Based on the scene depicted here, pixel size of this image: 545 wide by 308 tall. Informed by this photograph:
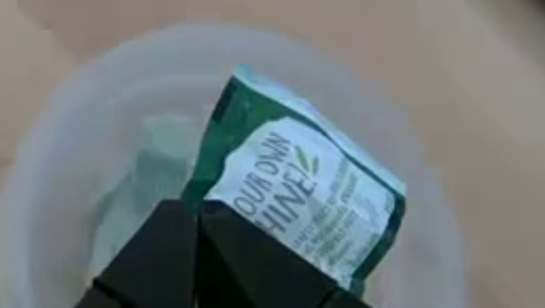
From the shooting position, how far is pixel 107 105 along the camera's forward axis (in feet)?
0.654

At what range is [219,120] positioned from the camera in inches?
4.71

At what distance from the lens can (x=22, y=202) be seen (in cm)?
18.0

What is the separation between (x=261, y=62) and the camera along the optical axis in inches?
9.06

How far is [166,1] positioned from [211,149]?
12.1cm

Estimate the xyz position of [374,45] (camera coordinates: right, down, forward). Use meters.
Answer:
(0.034, -0.038, 0.253)

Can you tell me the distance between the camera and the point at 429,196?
0.241 metres

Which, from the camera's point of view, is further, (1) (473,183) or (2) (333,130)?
(1) (473,183)

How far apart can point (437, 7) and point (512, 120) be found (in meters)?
0.048

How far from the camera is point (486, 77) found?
0.886ft

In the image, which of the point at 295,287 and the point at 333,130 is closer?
the point at 295,287

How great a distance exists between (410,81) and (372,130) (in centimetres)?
2.9

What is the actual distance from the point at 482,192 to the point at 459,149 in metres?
0.016

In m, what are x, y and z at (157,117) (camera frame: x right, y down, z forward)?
(-0.035, -0.011, 0.205)

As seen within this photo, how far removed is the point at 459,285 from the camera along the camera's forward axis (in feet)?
0.760

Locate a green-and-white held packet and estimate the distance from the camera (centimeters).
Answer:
(300, 200), 11.5 centimeters

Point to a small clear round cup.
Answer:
[56,224]

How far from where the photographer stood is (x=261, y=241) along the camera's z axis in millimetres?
91

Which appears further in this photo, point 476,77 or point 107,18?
point 476,77
